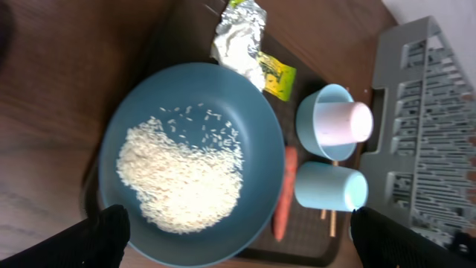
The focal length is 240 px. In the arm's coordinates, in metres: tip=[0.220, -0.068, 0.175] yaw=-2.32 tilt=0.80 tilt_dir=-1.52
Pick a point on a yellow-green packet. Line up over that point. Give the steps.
Yellow-green packet: pixel (280, 73)
Where the gripper would land: (134, 180)
Gap right in the picture ~ 0.188 m
Gap up in the picture ~ 0.143 m
Picture right, in the arm's axes = (cos(yaw), sin(yaw)) = (cos(-2.32), sin(-2.32)) = (-0.681, -0.732)
Picture up, in the arm's axes = (-sin(yaw), cos(yaw)) = (0.732, -0.681)
Move = gap right * picture right + gap up * picture up = 0.188 * (-0.681, -0.732) + 0.143 * (0.732, -0.681) = (-0.023, -0.235) m
Target = tip + move = (0.220, -0.068) + (-0.023, -0.235) = (0.197, -0.303) m
Length of the move = sqrt((-0.023)**2 + (-0.235)**2) = 0.236 m
Lined up before the move (within 0.02 m)? 0.236 >= 0.02, so no
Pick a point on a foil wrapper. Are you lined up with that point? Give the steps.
Foil wrapper: pixel (240, 28)
Where the gripper would land: (134, 180)
Gap right in the picture ~ 0.100 m
Gap up in the picture ~ 0.171 m
Picture right, in the arm's axes = (cos(yaw), sin(yaw)) = (cos(-2.32), sin(-2.32)) = (-0.681, -0.732)
Picture up, in the arm's axes = (-sin(yaw), cos(yaw)) = (0.732, -0.681)
Move = gap right * picture right + gap up * picture up = 0.100 * (-0.681, -0.732) + 0.171 * (0.732, -0.681) = (0.057, -0.190) m
Target = tip + move = (0.220, -0.068) + (0.057, -0.190) = (0.277, -0.258) m
Length of the move = sqrt(0.057**2 + (-0.190)**2) = 0.198 m
Lined up (within 0.02 m)? 0.198 >= 0.02, so no
